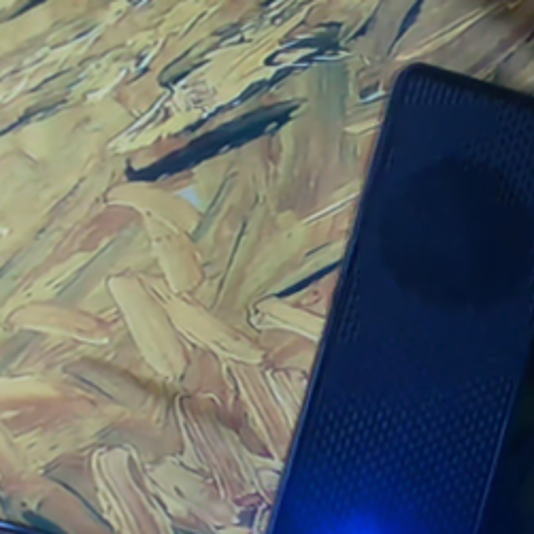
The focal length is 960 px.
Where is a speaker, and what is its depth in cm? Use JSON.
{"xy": [475, 167], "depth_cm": 26.6}
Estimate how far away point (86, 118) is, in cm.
32.4
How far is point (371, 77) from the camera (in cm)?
32.4
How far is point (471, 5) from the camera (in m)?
0.322
